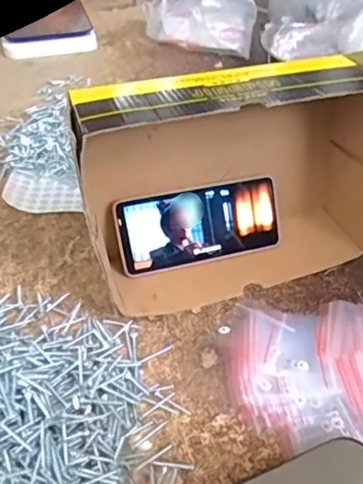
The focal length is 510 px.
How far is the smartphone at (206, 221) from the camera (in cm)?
51.7
